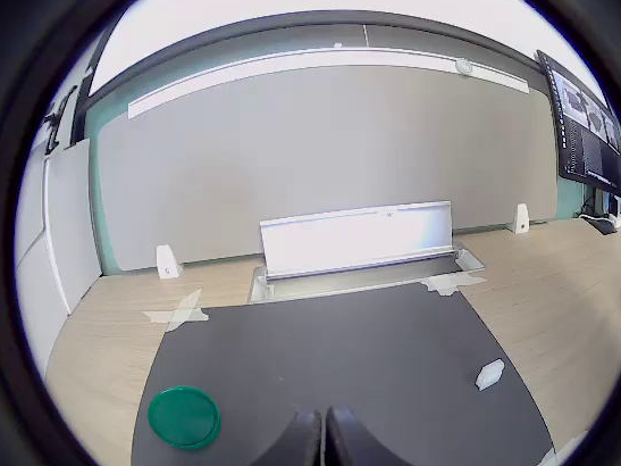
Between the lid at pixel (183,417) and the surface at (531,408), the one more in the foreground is the surface at (531,408).
